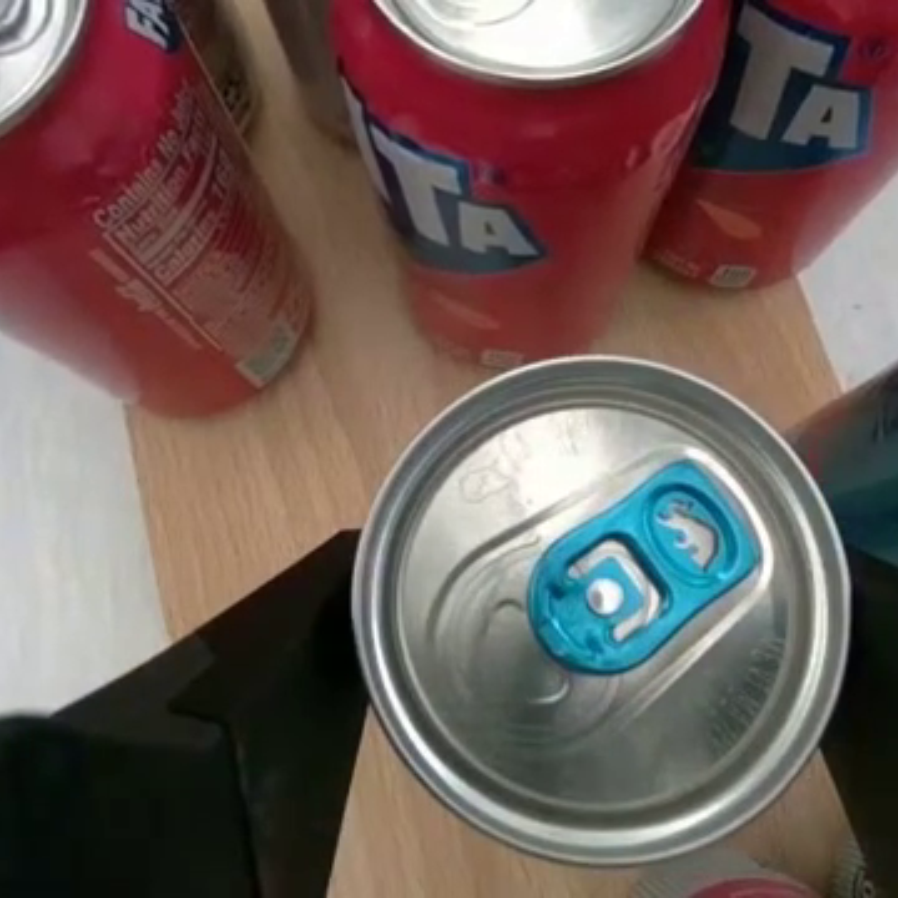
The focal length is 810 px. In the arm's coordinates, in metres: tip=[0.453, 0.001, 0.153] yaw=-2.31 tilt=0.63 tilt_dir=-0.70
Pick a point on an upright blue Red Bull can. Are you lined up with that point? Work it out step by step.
Upright blue Red Bull can: at (602, 607)
Going straight down, the gripper lands at: (579, 588)
Offset right in the image ≈ 0.000 m
Offset up in the image ≈ -0.005 m
Image right, in the arm's axes = (cos(yaw), sin(yaw)) = (cos(-2.31), sin(-2.31)) = (-0.674, -0.739)
Image up, in the arm's axes = (-sin(yaw), cos(yaw)) = (0.739, -0.674)
Move = offset right * image right + offset up * image up = 0.000 * (-0.674, -0.739) + (-0.005) * (0.739, -0.674) = (-0.004, 0.003) m
Target = tip + move = (0.453, 0.001) + (-0.004, 0.003) = (0.449, 0.004) m
Length of the move = sqrt((-0.004)^2 + 0.003^2) = 0.005 m
Lined up (within 0.02 m)? 0.005 < 0.02, so yes
